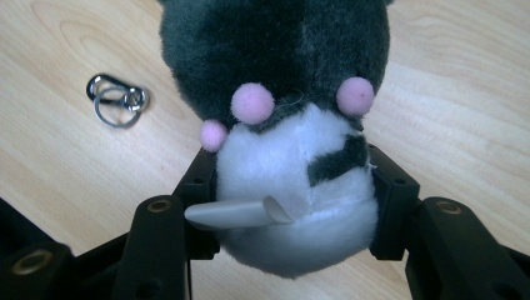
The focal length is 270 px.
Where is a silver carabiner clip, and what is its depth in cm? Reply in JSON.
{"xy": [104, 84], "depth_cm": 20.5}
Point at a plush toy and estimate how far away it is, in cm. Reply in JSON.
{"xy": [276, 61], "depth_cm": 7.2}
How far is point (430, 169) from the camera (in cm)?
18.6
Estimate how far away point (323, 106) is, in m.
0.08
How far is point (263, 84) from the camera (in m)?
0.07
